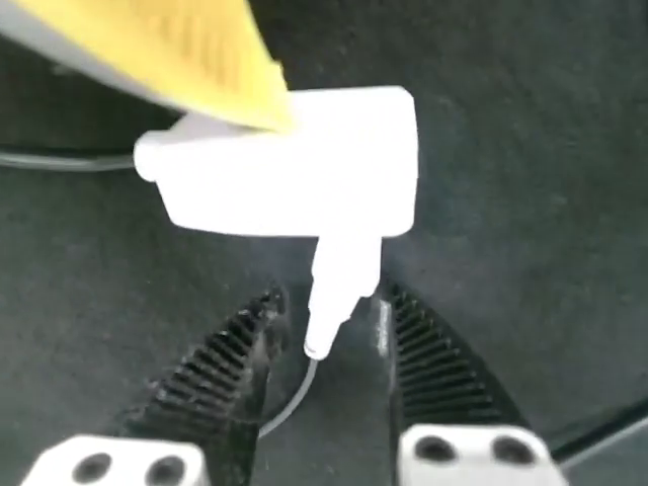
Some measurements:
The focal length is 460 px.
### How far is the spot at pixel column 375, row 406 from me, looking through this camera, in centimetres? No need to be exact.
Maybe 15 cm.

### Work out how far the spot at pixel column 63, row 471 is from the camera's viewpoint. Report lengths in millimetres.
70 mm or so.

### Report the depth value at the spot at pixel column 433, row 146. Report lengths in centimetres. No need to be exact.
Its depth is about 11 cm.

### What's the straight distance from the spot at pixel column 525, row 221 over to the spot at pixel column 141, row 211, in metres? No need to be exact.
0.10 m or so.

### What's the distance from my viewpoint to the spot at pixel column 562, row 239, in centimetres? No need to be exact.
It's roughly 12 cm from the lens.

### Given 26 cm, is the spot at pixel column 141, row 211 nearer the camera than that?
Yes.

